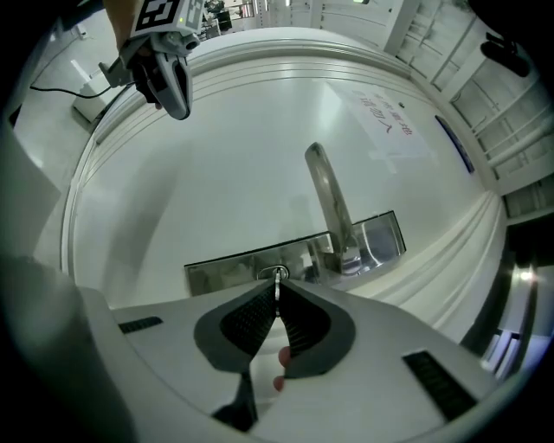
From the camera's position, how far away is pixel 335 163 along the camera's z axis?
20.4 cm

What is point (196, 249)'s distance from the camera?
180 mm

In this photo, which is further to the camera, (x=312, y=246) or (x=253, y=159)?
(x=253, y=159)

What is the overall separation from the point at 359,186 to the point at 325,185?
0.378ft

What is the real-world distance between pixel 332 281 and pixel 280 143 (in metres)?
0.236

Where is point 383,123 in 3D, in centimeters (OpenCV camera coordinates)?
(25.9, -23.5, 22.8)

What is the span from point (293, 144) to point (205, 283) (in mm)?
267

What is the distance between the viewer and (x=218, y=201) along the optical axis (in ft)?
0.639

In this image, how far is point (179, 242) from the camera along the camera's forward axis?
0.182 metres

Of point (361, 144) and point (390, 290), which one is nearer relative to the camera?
point (390, 290)

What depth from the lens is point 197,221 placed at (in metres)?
0.189

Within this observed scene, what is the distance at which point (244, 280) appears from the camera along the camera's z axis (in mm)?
163

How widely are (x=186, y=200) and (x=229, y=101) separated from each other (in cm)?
26.6

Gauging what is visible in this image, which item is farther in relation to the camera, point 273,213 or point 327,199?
point 273,213

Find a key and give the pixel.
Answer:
(277, 282)

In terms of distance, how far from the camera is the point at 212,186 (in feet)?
0.657

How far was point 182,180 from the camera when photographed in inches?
8.08

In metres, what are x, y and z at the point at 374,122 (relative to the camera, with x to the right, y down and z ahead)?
(0.226, -0.228, 0.227)
